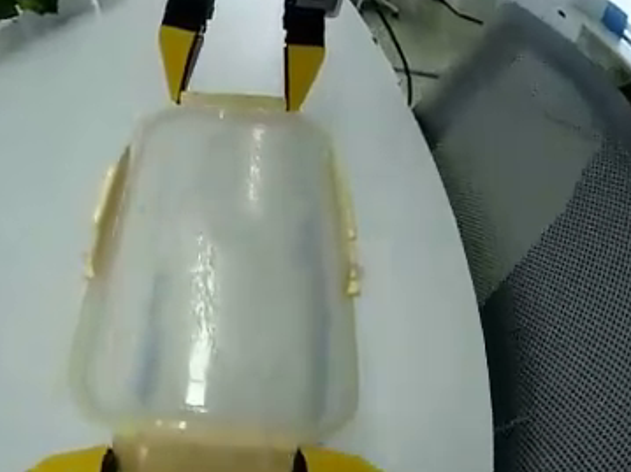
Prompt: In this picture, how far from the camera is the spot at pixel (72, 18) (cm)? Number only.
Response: 51.8

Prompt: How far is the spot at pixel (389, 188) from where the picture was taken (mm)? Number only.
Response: 309

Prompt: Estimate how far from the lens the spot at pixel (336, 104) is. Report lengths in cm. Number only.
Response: 37.3

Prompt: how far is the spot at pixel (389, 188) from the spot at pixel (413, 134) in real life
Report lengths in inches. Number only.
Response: 3.6

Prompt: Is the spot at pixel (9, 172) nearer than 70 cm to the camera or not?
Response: yes

